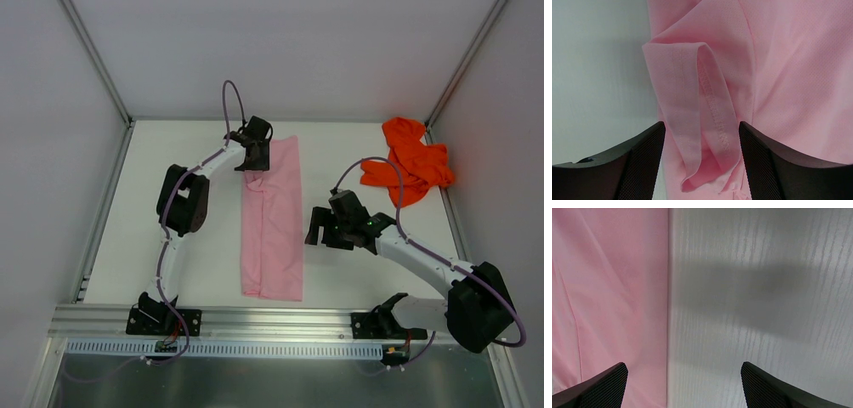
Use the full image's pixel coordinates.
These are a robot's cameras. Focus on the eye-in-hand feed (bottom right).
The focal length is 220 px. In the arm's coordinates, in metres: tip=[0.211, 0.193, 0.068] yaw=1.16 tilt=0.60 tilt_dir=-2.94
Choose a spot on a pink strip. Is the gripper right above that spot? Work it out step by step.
Pink strip: pixel (605, 276)
Going straight down, the gripper lands at: (708, 336)
Gap right in the image ≈ -0.103 m
Gap up in the image ≈ 0.049 m
Image right, in the arm's axes = (cos(yaw), sin(yaw)) = (cos(1.16), sin(1.16)) = (0.399, 0.917)
Image up, in the arm's axes = (-sin(yaw), cos(yaw)) = (-0.917, 0.399)
Move = gap right × image right + gap up × image up = -0.103 × (0.399, 0.917) + 0.049 × (-0.917, 0.399) = (-0.086, -0.075) m
New position = tip + move = (0.211, 0.193) + (-0.086, -0.075) = (0.125, 0.118) m
Length of the move = √((-0.086)² + (-0.075)²) = 0.114 m
Lined up (within 0.02 m)? 0.114 ≥ 0.02, so no
